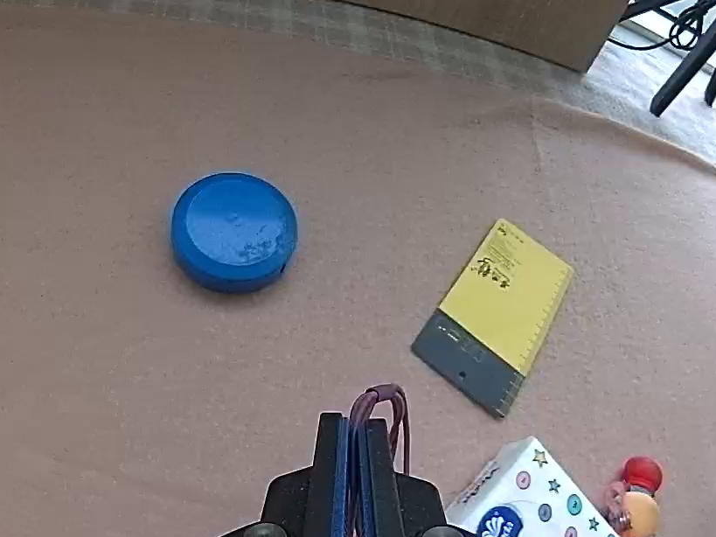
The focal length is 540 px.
1. Please provide the camera-relative position of the blue round lid as an (x, y, z) triple in cm, using the convention x right, y down, z forward.
-4.7, -2.3, 20.1
